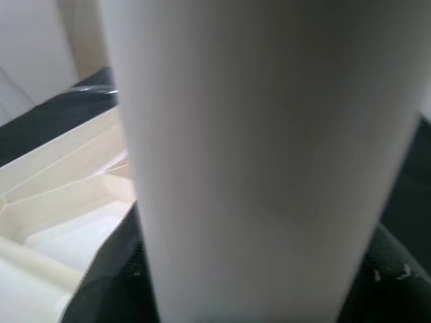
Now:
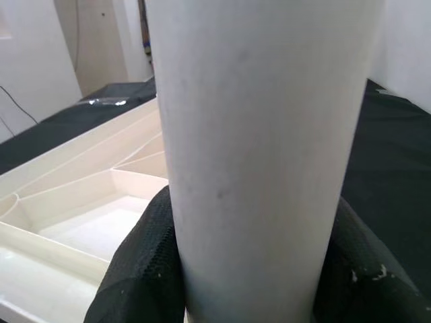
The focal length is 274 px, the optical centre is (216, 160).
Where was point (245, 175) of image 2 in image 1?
out of view
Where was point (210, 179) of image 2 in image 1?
out of view
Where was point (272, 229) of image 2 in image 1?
out of view
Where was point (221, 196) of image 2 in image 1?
out of view
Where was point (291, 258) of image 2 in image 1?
out of view
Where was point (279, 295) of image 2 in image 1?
out of view
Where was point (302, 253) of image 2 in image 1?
out of view
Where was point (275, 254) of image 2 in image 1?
out of view
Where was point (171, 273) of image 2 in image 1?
on the gripper
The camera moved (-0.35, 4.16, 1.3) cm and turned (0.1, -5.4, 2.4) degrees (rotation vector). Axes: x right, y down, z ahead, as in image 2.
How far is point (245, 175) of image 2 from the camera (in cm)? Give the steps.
In image 1: out of view, so can't triangulate
Depth: about 5.1 cm
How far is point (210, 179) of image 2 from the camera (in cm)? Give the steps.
In image 1: out of view, so can't triangulate
Depth: about 5.2 cm
